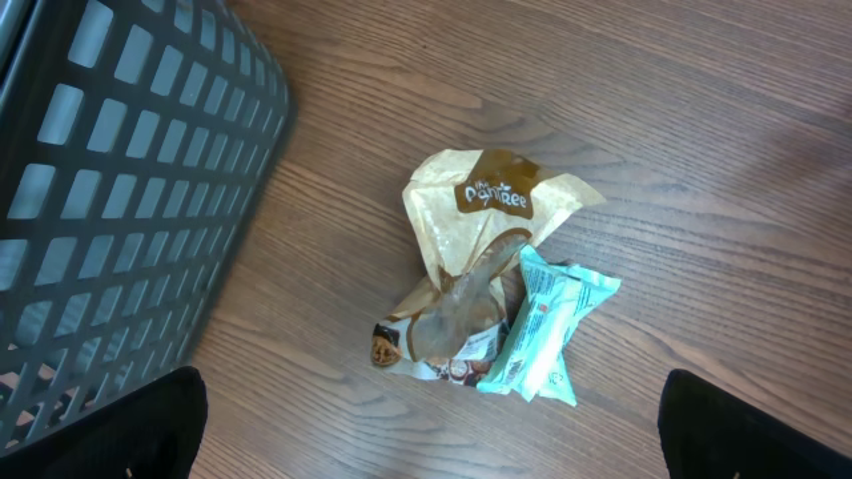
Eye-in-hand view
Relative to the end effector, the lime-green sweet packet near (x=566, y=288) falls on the right.
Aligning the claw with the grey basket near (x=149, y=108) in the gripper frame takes 6.0 inches to the left and 1.3 inches up.
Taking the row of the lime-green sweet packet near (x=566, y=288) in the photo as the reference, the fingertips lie below it.
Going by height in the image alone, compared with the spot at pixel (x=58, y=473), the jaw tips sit higher.
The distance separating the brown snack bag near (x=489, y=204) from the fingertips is 9.4 inches.
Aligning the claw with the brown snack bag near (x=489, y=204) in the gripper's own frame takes 1.8 inches to the right and 1.8 inches down.
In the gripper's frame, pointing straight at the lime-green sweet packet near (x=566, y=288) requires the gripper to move down.
